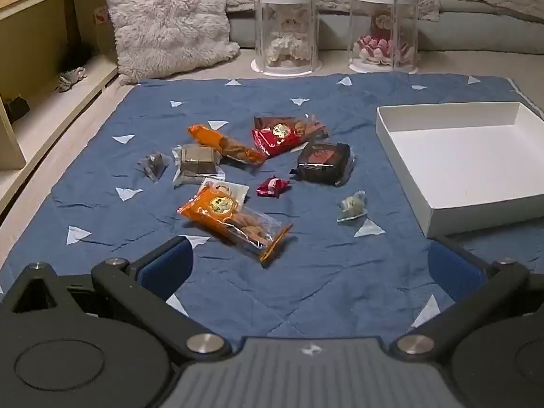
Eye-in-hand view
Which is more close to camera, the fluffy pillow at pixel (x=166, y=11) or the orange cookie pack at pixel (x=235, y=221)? orange cookie pack
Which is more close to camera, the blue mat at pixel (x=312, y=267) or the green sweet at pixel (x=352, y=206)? blue mat
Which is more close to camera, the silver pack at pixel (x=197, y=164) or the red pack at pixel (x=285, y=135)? silver pack
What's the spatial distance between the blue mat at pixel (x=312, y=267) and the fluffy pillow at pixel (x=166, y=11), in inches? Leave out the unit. 28.3
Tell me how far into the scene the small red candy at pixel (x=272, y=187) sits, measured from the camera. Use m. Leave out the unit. 0.491
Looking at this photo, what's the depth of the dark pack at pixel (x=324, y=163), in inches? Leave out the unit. 20.4
